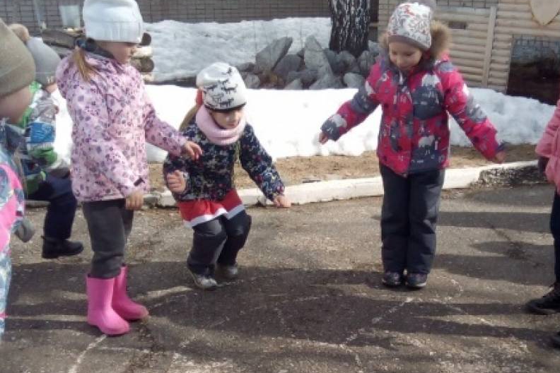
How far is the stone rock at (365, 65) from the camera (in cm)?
1061.7
